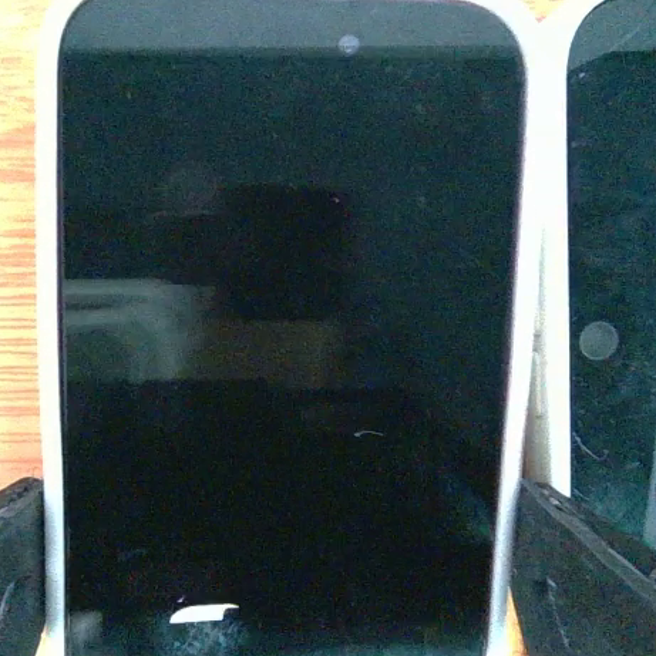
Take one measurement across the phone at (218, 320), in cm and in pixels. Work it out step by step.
True size ≈ 7.6 cm
Edges: (40, 320), (530, 320)
Size in pixels = 530 − 40 = 490 px
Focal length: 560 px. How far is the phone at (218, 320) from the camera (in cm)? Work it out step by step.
Depth = focal length × true size ÷ size in pixels = 560 × 7.6 ÷ 490 = 8.7 cm
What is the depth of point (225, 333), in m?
0.086
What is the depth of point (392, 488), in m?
0.090
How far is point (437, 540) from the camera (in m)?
0.091
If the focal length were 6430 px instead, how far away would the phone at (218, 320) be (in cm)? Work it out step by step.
Depth = focal length × true size ÷ size in pixels = 6430 × 7.6 ÷ 490 = 99.7 cm
